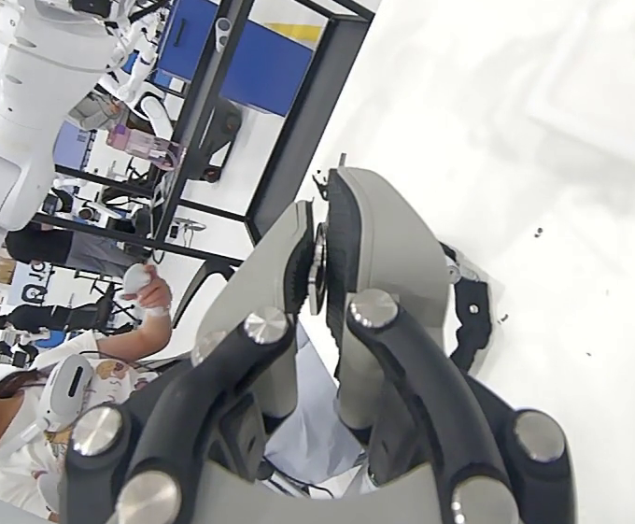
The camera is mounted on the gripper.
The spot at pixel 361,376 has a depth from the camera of 88 millimeters.
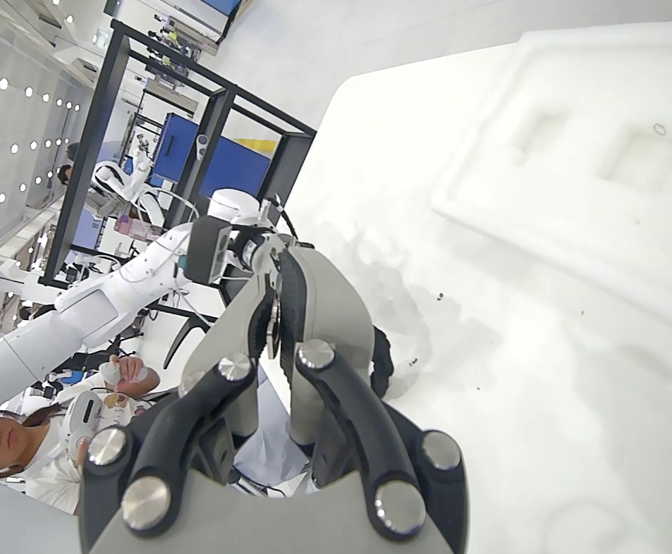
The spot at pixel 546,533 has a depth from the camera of 274 millimeters.
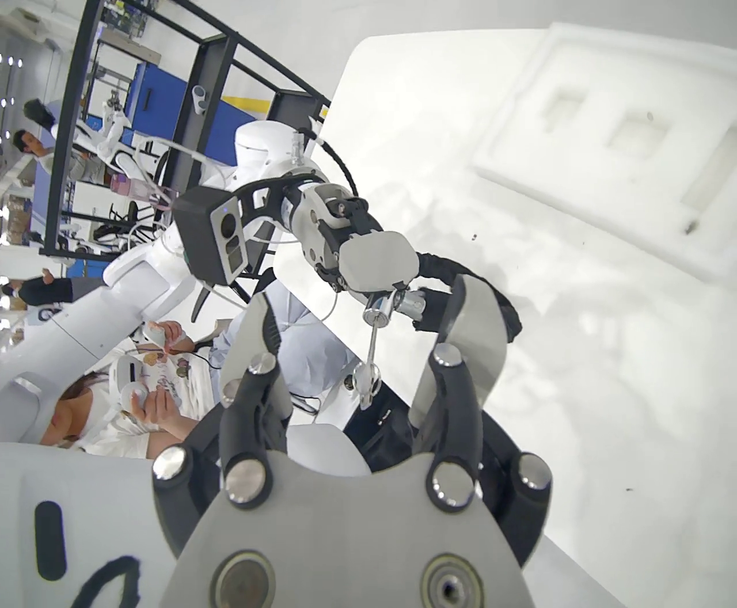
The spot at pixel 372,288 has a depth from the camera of 181 millimeters.
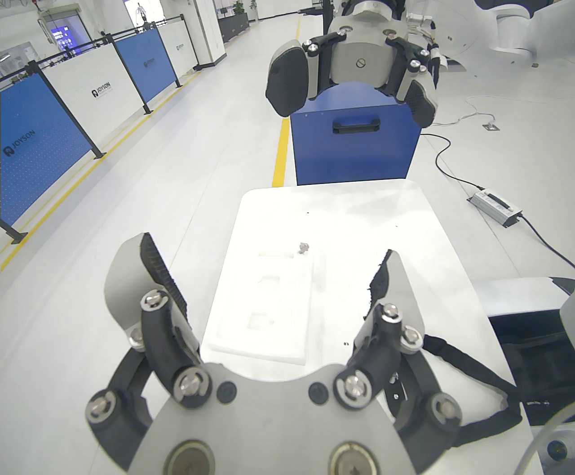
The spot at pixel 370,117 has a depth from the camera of 637 millimeters.
